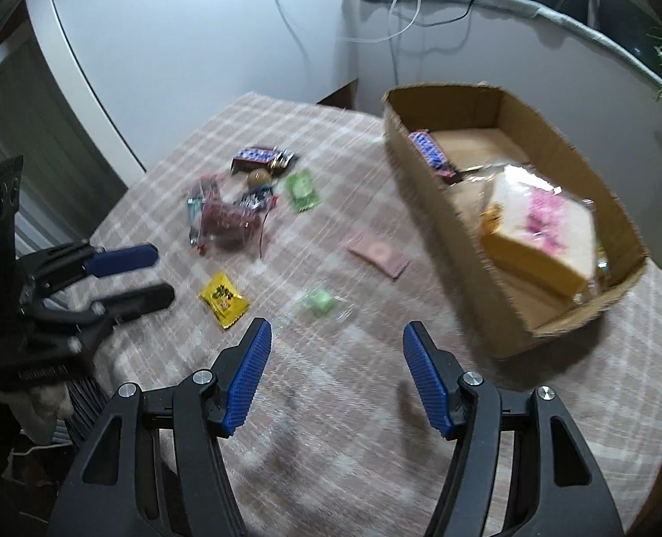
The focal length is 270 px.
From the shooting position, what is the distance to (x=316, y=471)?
136 mm

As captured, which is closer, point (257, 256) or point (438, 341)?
point (438, 341)

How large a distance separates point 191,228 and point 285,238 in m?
0.096

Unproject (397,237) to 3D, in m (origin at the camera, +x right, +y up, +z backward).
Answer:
(0.054, 0.025, -0.213)

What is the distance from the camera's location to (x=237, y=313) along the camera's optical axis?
7.70 inches

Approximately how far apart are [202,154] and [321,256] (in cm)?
25.5

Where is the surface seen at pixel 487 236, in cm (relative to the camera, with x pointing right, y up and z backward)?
(10.6, 2.1, -16.1)

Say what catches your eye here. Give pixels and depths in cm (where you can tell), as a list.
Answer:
- pink-and-yellow packet (548, 233): 14.6 cm
- plaid cloth (333, 395): 16.1 cm
- blue-wrapped bar (429, 152)

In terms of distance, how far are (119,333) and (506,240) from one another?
0.344 m

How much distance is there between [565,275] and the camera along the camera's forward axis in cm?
13.8

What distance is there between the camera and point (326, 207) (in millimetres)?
239

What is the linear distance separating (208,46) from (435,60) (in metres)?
0.502

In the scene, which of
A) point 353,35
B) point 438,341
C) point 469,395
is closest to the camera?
point 469,395

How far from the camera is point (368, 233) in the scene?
217mm

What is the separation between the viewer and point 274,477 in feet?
0.445

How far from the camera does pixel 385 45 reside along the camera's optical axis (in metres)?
0.505

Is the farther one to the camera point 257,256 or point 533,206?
point 257,256

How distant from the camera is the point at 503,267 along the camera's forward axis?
0.174 metres
